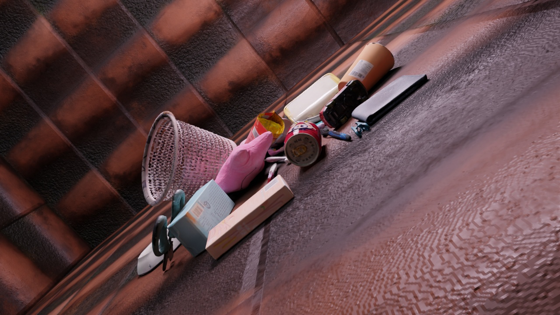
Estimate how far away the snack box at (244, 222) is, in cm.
64.7
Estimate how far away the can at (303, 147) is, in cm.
71.9
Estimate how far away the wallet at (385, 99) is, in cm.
68.0
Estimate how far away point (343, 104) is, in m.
0.787
